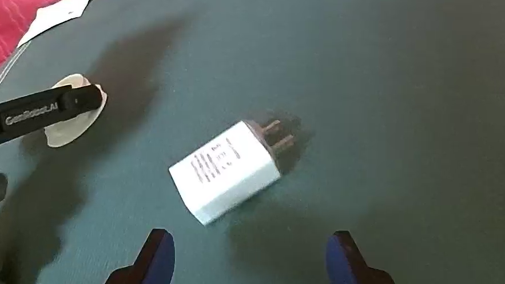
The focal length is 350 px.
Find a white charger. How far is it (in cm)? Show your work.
Pixel: (227, 173)
Edges: (218, 135), (257, 193)
Size in pixels = sqrt((257 - 218)^2 + (193 - 135)^2) = 70 px
True size: about 3.3 cm
Depth = focal length * true size / size in pixels = 350 * 3.3 / 70 = 16.5 cm
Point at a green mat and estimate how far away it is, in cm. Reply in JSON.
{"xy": [362, 56], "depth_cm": 20.4}
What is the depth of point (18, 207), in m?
0.217
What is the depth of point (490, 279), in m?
0.106
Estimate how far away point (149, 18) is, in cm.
33.9
